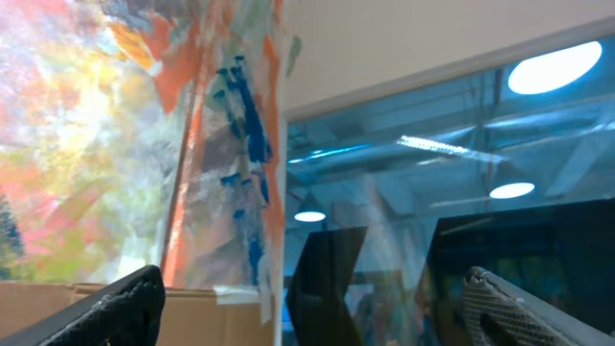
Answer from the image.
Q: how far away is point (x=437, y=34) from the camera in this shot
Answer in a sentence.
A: The depth of point (x=437, y=34) is 111.3cm.
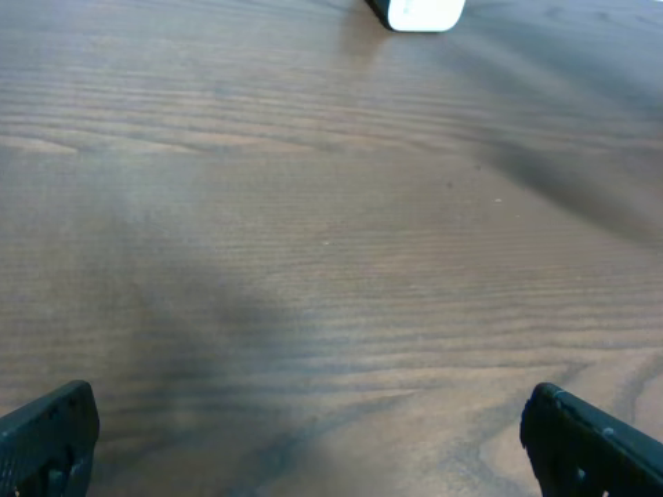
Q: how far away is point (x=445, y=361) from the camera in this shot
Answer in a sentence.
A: The depth of point (x=445, y=361) is 24.1cm.
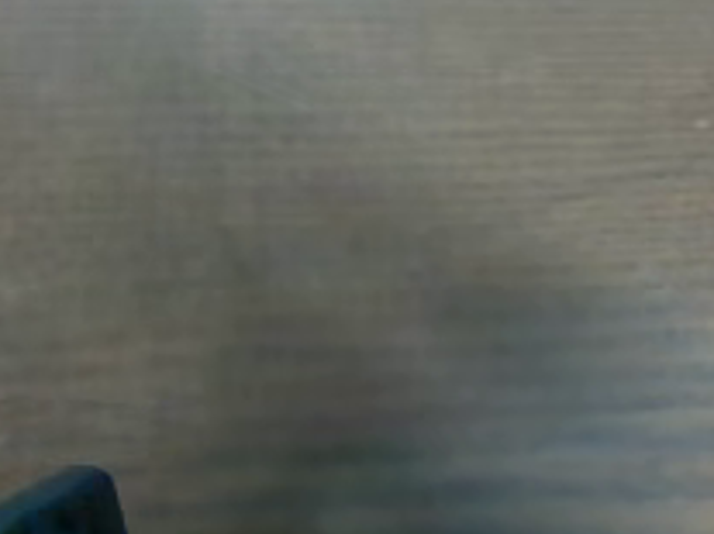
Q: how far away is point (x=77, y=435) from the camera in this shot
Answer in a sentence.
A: The depth of point (x=77, y=435) is 22.3cm.
